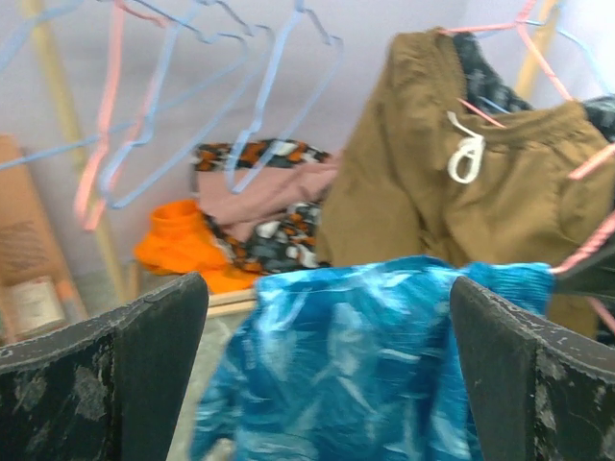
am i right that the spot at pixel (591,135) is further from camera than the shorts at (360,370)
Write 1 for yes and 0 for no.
1
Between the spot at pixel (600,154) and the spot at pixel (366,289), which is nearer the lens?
the spot at pixel (366,289)
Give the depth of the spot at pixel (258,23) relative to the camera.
70.5 centimetres
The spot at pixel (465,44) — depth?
61.1 centimetres
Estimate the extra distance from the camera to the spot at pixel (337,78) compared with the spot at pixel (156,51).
18.8 centimetres
